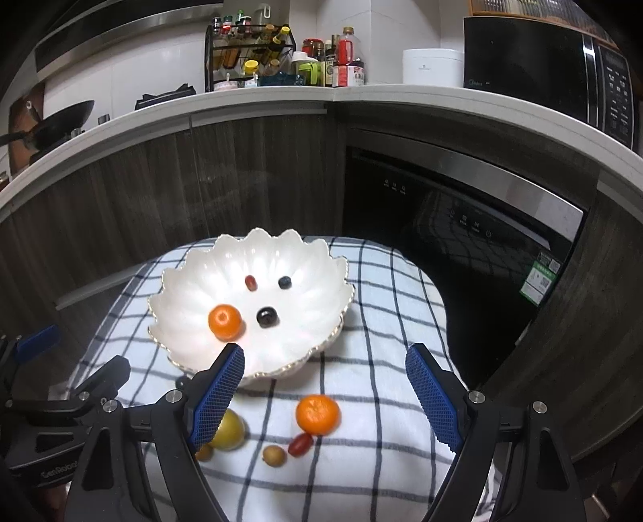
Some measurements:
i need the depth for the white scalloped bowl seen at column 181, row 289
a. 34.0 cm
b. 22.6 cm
a.
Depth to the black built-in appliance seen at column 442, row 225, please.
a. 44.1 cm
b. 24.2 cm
a.
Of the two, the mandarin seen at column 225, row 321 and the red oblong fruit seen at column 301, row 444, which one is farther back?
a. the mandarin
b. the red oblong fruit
a.
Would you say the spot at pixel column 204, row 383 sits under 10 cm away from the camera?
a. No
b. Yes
b.
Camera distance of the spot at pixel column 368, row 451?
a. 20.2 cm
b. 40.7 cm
a.
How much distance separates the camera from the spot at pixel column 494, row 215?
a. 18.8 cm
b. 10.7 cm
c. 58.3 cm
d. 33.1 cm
d.
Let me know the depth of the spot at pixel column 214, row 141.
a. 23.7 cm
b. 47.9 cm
b.
